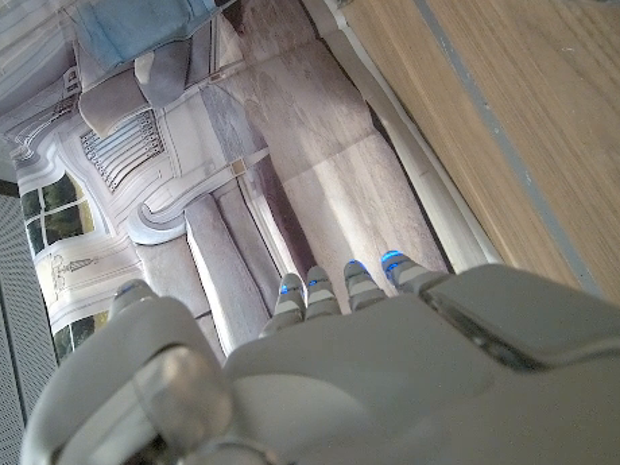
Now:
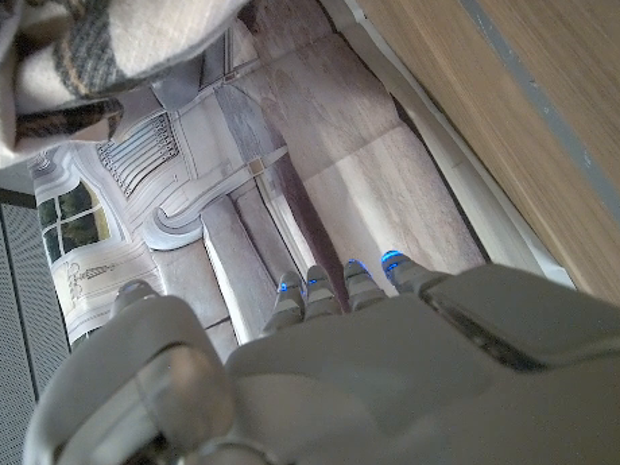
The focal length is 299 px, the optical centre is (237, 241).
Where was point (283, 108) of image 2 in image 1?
[266, 111]
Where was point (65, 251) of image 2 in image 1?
[48, 243]
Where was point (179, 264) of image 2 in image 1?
[163, 259]
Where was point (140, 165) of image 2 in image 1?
[125, 160]
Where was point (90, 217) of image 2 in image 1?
[75, 210]
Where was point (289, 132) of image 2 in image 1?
[270, 135]
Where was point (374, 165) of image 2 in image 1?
[348, 170]
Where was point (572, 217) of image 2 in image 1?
[517, 228]
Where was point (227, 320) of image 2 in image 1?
[208, 314]
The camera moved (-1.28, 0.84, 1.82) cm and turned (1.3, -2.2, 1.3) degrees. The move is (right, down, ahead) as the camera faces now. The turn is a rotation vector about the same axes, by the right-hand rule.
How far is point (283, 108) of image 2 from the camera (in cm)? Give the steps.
In image 1: (266, 111)
Lens distortion: small, but non-square pixels can throw off triangulation
Estimated depth: about 50.8 cm
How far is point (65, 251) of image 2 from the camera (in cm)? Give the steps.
In image 1: (48, 243)
Lens distortion: small
Corrected for the turn = (48, 243) rotated by (-1.3, 2.2, -1.3) degrees = (64, 254)
Disparity in y = 254 - 251 = 3 px, too small to triangulate
Estimated depth: about 73.6 cm
